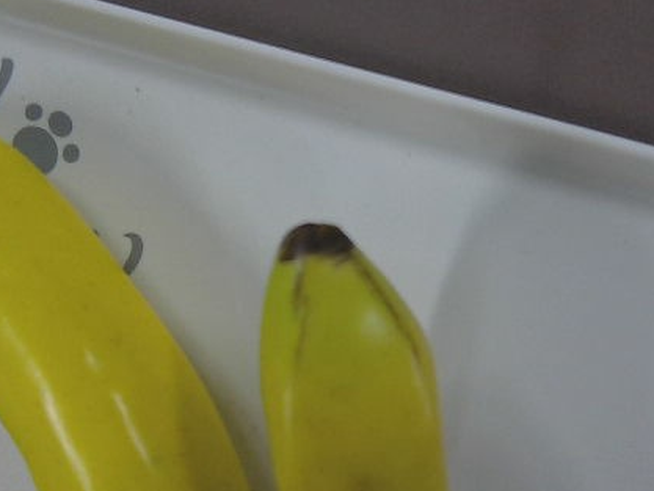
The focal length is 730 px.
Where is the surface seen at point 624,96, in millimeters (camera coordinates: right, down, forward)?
(71, -36, 175)

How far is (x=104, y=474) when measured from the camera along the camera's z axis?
153 mm

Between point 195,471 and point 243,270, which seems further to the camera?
point 243,270

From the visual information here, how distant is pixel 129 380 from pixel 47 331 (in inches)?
0.82

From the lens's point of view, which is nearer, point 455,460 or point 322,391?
point 322,391

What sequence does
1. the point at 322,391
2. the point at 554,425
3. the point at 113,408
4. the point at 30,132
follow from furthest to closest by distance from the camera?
the point at 30,132 > the point at 554,425 > the point at 113,408 > the point at 322,391

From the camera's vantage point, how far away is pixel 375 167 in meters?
0.183

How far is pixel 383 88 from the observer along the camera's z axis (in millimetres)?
175

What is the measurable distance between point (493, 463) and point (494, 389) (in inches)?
0.69

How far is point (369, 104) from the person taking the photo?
0.179 meters

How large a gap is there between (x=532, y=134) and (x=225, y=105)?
0.077 metres

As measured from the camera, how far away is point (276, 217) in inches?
7.34

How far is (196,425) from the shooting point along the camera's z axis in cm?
16.4

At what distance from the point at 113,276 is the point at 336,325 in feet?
0.234

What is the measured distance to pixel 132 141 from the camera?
193 millimetres

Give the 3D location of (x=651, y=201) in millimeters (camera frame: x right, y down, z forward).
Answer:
(75, -10, 171)

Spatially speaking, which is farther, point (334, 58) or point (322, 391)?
point (334, 58)

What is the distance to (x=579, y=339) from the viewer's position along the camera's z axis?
17.5cm

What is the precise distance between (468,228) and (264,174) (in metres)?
0.053

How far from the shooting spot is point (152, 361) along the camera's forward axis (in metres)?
0.163

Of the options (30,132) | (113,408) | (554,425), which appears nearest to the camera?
(113,408)

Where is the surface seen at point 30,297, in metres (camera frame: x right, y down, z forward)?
(-0.065, 0.011, 0.159)
